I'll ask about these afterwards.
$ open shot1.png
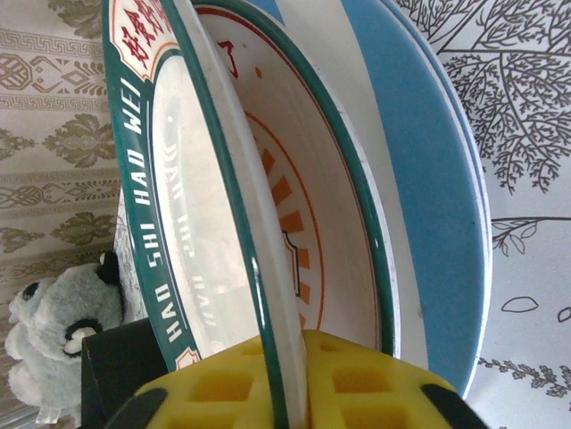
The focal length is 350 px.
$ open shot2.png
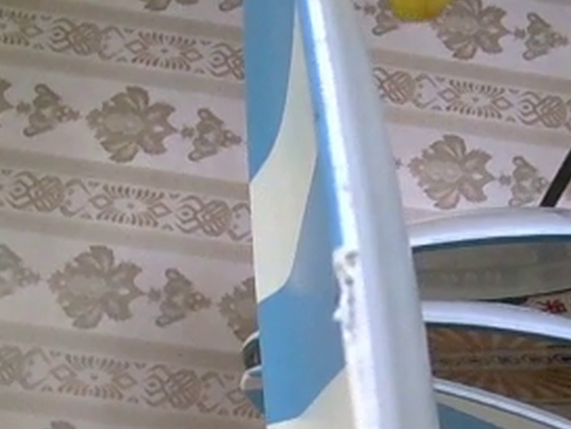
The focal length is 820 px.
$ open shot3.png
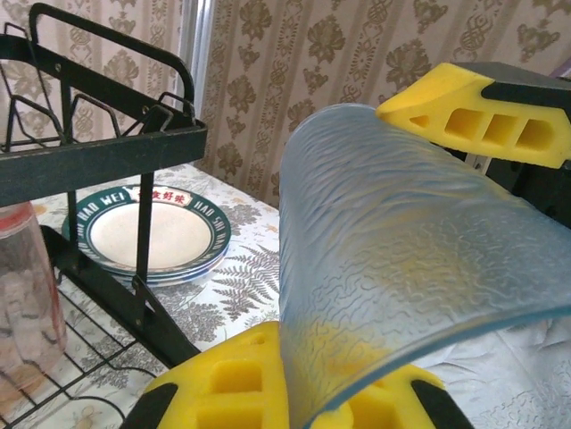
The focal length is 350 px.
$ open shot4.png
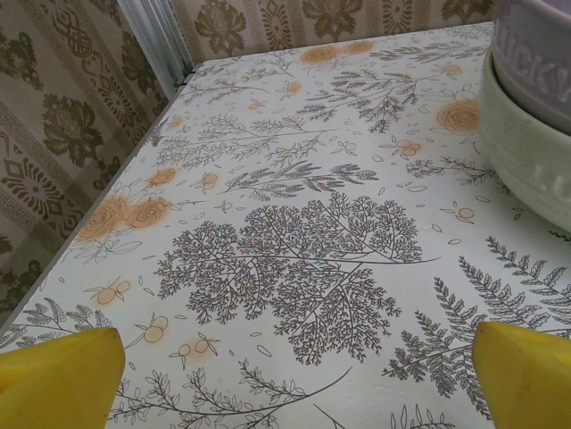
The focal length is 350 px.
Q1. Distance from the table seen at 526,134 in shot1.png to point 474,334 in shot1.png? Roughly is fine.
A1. About 0.05 m, straight-line.

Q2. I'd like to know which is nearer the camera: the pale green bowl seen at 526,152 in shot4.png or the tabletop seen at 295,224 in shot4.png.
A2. The nearer one is the pale green bowl.

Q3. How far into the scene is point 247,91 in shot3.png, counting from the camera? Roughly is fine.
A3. Looks like 0.66 m.

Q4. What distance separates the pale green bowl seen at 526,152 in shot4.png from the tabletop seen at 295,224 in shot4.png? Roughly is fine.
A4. Roughly 0.12 m in a straight line.

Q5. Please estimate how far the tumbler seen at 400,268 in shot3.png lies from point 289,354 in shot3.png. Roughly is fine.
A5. Close to 0.03 m.

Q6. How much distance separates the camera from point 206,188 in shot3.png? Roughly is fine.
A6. I'd estimate 0.64 m.

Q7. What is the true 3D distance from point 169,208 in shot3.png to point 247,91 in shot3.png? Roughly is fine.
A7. Looks like 0.29 m.

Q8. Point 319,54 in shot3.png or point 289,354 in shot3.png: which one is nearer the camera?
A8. Point 289,354 in shot3.png, it seems.

